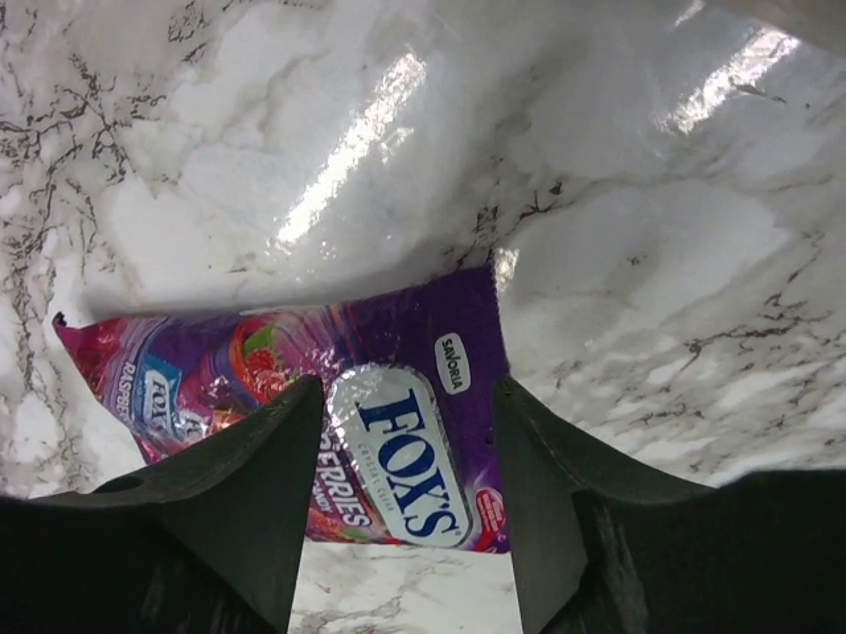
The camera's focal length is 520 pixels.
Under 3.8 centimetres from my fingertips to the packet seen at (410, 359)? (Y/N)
Y

